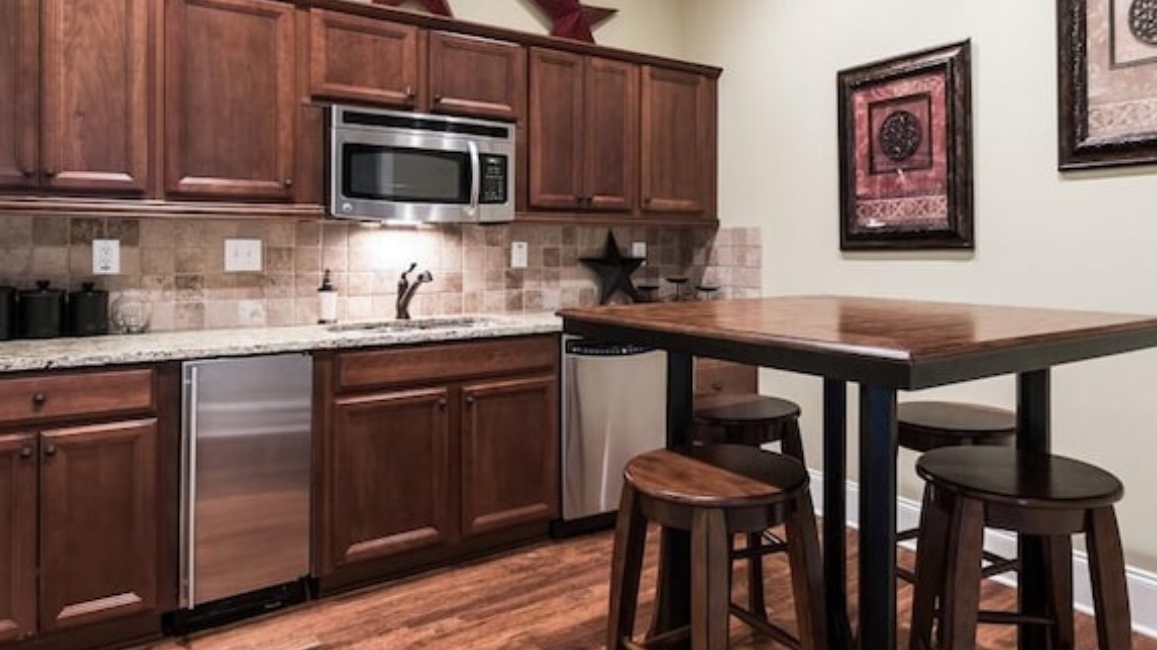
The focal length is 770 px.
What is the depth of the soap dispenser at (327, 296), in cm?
312.7
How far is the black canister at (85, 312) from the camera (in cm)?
262.5
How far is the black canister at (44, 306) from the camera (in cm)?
251.4
